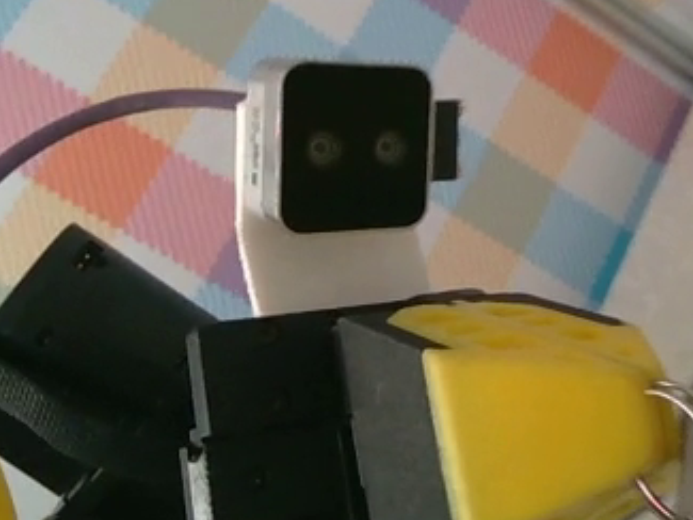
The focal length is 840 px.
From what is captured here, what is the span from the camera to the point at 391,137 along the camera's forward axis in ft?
0.673

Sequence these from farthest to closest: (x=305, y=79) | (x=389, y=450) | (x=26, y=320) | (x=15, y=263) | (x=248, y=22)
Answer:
(x=248, y=22) → (x=15, y=263) → (x=26, y=320) → (x=305, y=79) → (x=389, y=450)

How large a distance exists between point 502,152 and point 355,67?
0.679 meters

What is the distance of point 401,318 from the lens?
0.574ft

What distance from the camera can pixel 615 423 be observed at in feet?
0.440

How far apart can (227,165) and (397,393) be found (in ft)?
2.143

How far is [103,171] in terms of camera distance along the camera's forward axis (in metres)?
0.766

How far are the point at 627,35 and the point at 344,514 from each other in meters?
0.814

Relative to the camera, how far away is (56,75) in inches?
29.98

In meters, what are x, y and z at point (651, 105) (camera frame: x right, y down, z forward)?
(0.340, -0.172, 0.898)

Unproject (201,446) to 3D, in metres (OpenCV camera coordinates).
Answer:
(-0.030, 0.039, 0.184)

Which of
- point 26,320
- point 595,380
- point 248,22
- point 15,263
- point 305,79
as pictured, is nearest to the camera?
point 595,380

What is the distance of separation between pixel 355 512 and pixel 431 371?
5.4 cm

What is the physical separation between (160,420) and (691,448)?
0.158m

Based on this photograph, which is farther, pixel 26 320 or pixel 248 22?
pixel 248 22

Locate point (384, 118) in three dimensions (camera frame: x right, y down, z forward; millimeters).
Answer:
(10, -35, 203)

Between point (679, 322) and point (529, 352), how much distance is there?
575mm

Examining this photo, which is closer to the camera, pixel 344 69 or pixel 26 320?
pixel 344 69

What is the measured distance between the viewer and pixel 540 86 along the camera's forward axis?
34.15 inches

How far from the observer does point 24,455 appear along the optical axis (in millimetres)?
269

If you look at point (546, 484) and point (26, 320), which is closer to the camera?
point (546, 484)

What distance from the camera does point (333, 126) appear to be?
0.649ft

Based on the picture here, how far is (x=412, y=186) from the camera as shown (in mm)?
211
